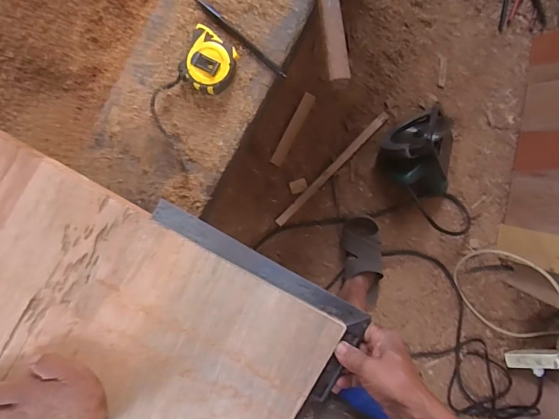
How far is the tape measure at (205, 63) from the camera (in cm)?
52.7
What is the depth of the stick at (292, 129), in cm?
117.9
